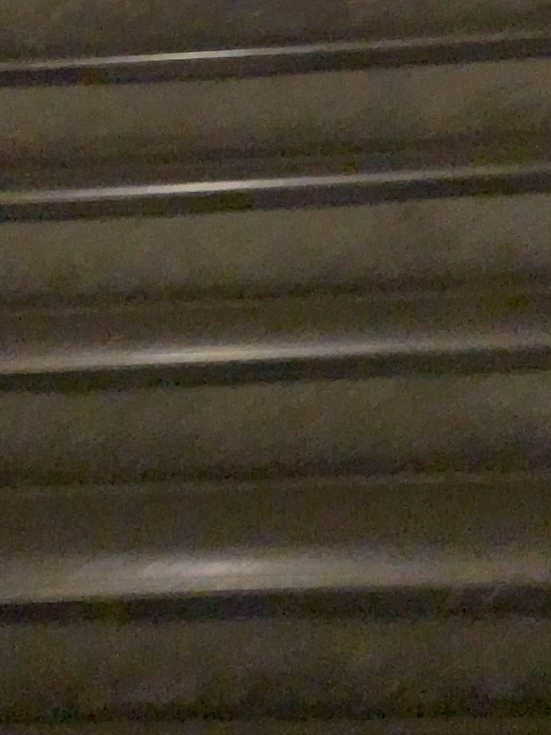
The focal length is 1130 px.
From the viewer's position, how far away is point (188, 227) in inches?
63.6

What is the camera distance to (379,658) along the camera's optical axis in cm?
119

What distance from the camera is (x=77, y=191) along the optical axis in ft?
5.38

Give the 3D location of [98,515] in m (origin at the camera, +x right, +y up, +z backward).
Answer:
(-0.21, -0.18, -1.35)

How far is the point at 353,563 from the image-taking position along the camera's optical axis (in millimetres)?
1197

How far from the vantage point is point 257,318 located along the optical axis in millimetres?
1523

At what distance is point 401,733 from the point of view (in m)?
1.18

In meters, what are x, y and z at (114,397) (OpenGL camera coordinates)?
(-0.20, -0.04, -1.41)

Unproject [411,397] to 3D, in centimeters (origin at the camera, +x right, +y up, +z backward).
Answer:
(17, -4, -139)

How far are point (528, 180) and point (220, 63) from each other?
53cm

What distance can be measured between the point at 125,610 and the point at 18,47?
48.4 inches

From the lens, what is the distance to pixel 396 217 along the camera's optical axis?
1.60 metres

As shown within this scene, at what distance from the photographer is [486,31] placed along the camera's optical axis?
1.92 m

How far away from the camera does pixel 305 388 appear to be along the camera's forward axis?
139 centimetres

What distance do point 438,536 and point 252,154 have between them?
2.71ft
